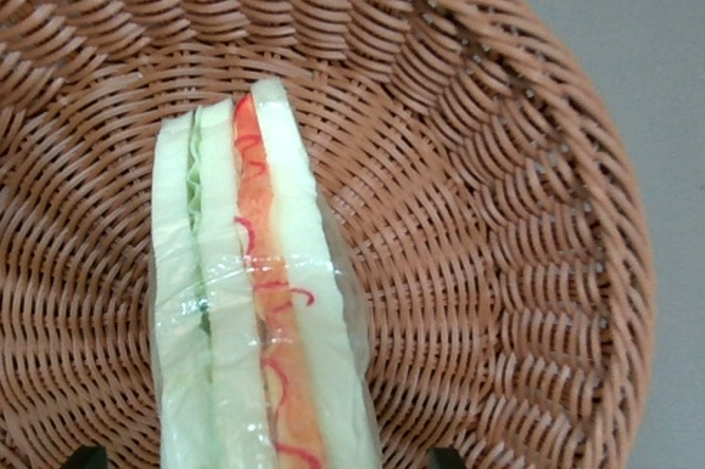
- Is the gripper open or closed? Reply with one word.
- Open
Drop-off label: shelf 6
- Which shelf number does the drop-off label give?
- The label gives shelf 6.
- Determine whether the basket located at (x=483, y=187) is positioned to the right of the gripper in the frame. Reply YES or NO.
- YES.
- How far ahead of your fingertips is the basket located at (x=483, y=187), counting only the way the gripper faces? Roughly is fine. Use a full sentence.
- The approach-axis offset between the TCP and the basket located at (x=483, y=187) is 6 cm.
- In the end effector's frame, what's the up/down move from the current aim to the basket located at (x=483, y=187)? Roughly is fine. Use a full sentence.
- Aligning the fingers with the basket located at (x=483, y=187), as seen in the wrist camera, takes a vertical move of 8 cm up.
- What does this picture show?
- A wrapped sandwich-like item with pale layers and an orange-red filling sits in a round brown woven basket on a grey surface.
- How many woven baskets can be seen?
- Just one
